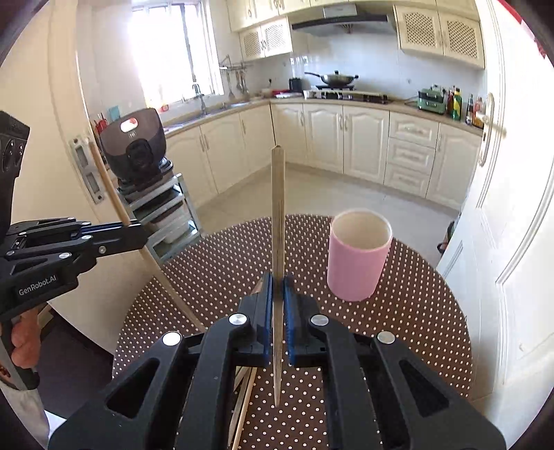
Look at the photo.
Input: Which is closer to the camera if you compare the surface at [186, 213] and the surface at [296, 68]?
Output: Pretty sure it's the surface at [186, 213].
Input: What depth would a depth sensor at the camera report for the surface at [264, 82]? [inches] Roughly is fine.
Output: Depth: 90 in.
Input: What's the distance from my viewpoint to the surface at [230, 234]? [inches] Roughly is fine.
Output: It's roughly 17 in from the lens.
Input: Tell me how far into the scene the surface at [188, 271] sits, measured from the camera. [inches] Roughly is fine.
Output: Depth: 14 in.
